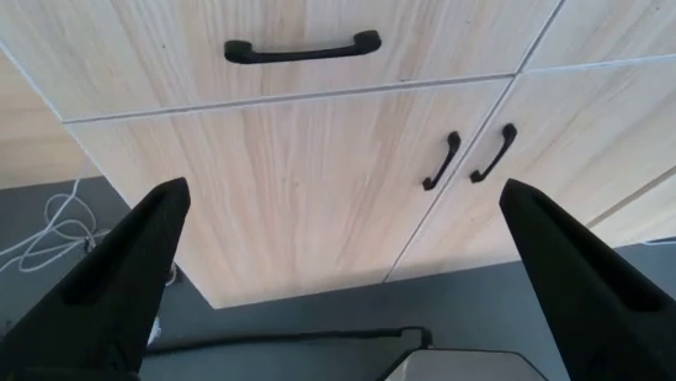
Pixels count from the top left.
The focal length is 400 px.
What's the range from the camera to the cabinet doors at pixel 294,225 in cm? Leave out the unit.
64.2

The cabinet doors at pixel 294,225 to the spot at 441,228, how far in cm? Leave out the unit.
29.9

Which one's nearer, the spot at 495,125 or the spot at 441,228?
spot at 495,125

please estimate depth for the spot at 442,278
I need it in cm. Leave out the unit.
112.6

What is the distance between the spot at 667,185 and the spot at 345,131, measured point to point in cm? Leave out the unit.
74.3

